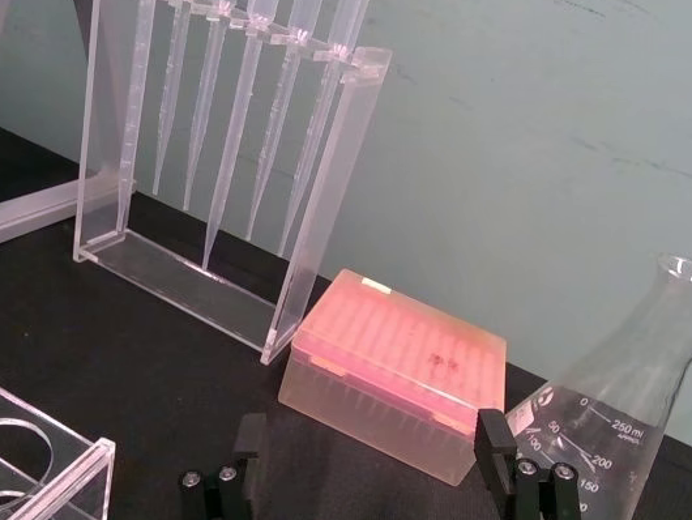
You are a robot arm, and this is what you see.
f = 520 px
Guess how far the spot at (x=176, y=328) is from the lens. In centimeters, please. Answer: 31.7 cm
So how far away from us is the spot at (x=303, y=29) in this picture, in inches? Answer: 10.0 in
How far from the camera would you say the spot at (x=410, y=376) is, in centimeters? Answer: 26.3 cm
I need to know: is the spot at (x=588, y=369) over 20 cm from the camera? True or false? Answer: true
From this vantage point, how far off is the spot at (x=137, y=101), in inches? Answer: 11.9 in
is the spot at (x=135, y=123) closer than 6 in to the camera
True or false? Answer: false
